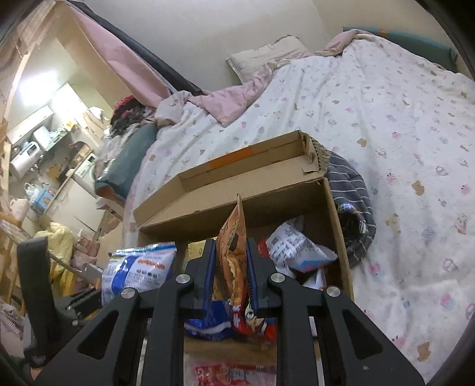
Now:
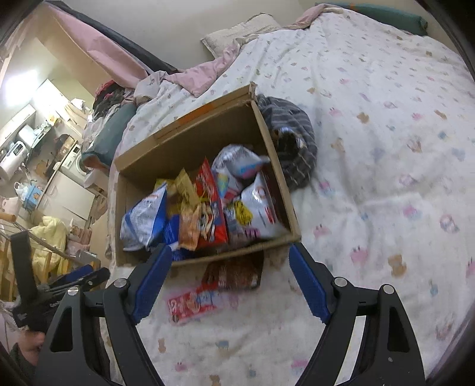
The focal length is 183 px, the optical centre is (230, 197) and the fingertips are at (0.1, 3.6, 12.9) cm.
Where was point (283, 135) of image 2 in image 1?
[345, 213]
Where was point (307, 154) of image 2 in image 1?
[367, 239]
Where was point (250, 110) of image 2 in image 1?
[321, 190]
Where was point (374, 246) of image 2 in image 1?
[410, 335]
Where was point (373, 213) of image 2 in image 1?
[414, 300]
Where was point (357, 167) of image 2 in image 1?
[408, 249]
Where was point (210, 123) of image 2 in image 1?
[267, 195]
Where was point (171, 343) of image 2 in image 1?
out of view
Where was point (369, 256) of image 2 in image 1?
[404, 344]
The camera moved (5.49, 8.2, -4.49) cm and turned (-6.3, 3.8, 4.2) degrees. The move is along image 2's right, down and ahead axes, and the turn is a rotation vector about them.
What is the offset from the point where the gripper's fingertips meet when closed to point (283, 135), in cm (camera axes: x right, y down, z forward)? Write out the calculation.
Match in image 1: (345, 213)
Lens distortion: too large to triangulate
Depth by eye: about 26.3 cm
Right of the camera: about 8.3 cm
Down from the camera: about -9.6 cm
From the fingertips = (right, down, depth) - fingertips = (8.3, -9.6, 26.3) - (0.1, 3.6, 12.9) = (8.2, -13.2, 13.4) cm
Is that point where the fingertips would close? no
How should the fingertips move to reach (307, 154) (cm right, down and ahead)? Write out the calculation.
Match in image 1: (367, 239)
Lens distortion: too large to triangulate
Depth by eye: about 24.1 cm
Right of the camera: about 11.1 cm
Down from the camera: about -6.2 cm
From the fingertips = (right, down, depth) - fingertips = (11.1, -6.2, 24.1) - (0.1, 3.6, 12.9) = (11.0, -9.8, 11.2) cm
Is that point where the fingertips would close? no
